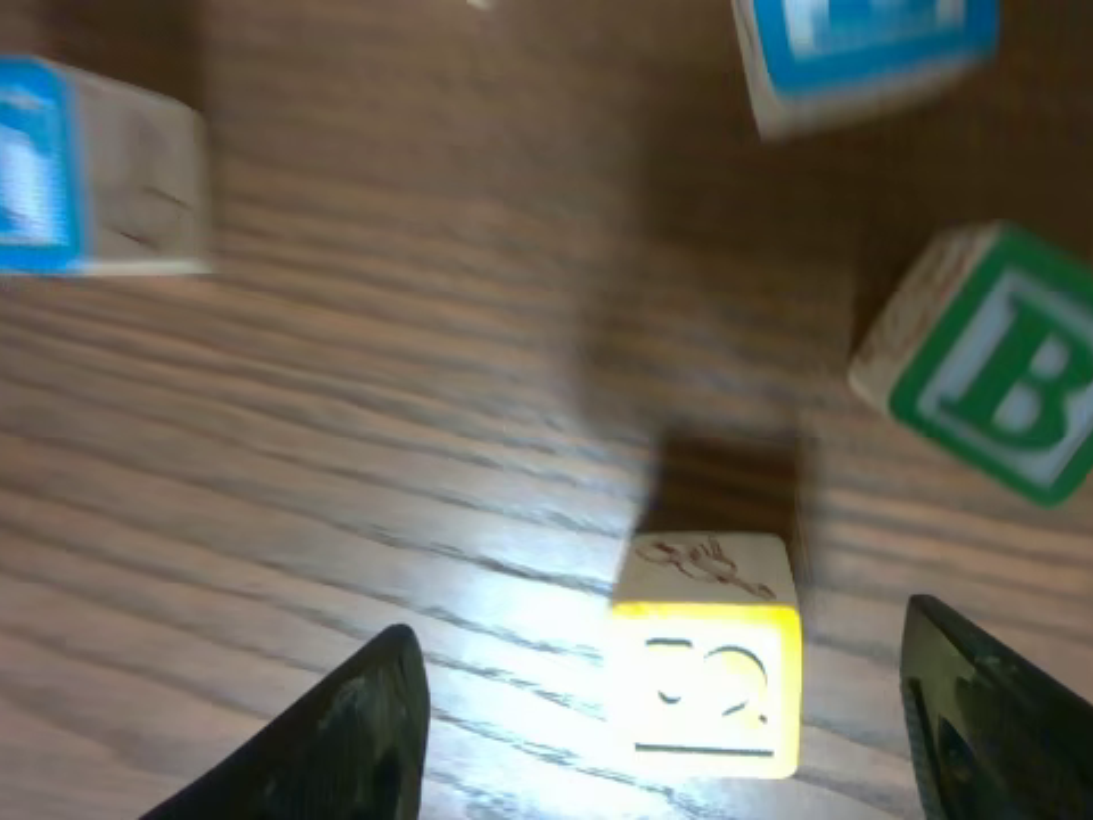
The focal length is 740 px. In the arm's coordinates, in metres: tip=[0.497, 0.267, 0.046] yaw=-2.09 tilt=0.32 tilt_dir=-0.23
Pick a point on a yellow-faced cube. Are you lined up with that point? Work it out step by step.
Yellow-faced cube: at (707, 616)
Spot straight below the gripper: (652, 617)
Error right in the picture ≈ 0.009 m
Error up in the picture ≈ 0.000 m
Picture right, in the arm's axes = (cos(yaw), sin(yaw)) = (cos(-2.09), sin(-2.09)) = (-0.496, -0.868)
Picture up, in the arm's axes = (-sin(yaw), cos(yaw)) = (0.868, -0.496)
Move = error right × picture right + error up × picture up = 0.009 × (-0.496, -0.868) + 0.000 × (0.868, -0.496) = (-0.004, -0.008) m
Target = tip + move = (0.497, 0.267) + (-0.004, -0.008) = (0.493, 0.259) m
Distance to move = √((-0.004)² + (-0.008)²) = 0.009 m
Lined up (within 0.02 m)? 0.009 < 0.02, so yes
